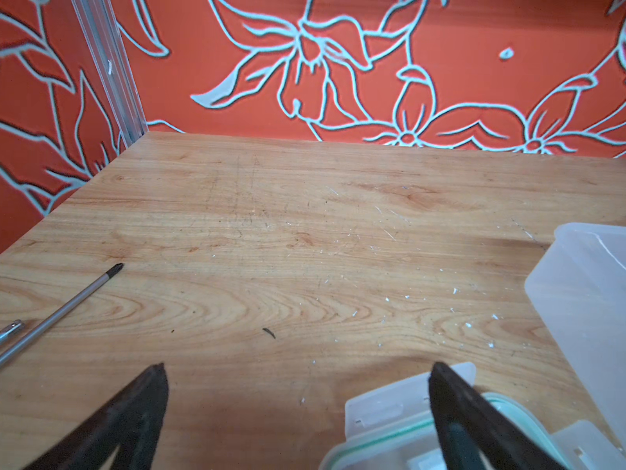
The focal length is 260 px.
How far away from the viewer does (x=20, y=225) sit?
279 mm

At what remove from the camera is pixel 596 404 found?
18.8 cm

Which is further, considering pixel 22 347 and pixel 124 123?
pixel 124 123

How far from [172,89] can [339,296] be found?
41.1cm

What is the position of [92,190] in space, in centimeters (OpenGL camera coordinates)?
(-28.1, 5.3, -31.2)

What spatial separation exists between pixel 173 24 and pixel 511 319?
517 millimetres

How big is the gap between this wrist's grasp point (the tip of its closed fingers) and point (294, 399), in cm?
8.9

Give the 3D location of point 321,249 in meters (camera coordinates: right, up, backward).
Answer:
(0.008, -0.013, -0.270)

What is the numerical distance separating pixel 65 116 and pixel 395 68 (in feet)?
1.582

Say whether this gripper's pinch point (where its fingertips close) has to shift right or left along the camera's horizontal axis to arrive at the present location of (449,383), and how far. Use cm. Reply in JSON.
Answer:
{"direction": "right", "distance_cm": 4.9}

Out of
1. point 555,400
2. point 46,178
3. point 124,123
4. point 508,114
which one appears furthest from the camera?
point 508,114

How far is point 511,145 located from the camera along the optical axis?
511 millimetres

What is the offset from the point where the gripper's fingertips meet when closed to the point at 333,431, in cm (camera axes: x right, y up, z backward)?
(1.9, -6.1, -6.4)

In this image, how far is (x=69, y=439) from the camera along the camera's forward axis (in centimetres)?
6.0

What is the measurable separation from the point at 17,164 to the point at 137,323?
254mm

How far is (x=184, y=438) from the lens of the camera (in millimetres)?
149

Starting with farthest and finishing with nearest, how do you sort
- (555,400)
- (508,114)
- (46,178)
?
(508,114)
(46,178)
(555,400)

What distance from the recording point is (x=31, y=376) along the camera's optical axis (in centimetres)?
16.2

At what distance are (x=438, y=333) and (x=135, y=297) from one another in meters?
0.246

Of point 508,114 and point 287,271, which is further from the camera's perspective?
point 508,114

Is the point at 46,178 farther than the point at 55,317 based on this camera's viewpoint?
Yes

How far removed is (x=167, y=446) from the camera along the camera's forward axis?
0.146 meters

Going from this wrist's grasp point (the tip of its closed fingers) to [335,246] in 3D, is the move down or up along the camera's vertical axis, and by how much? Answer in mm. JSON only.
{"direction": "up", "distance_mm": 37}

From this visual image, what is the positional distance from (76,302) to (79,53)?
0.348 meters

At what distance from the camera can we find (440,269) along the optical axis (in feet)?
0.867

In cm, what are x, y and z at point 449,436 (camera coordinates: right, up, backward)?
(4.2, -5.9, -8.8)

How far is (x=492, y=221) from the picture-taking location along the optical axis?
0.327 m
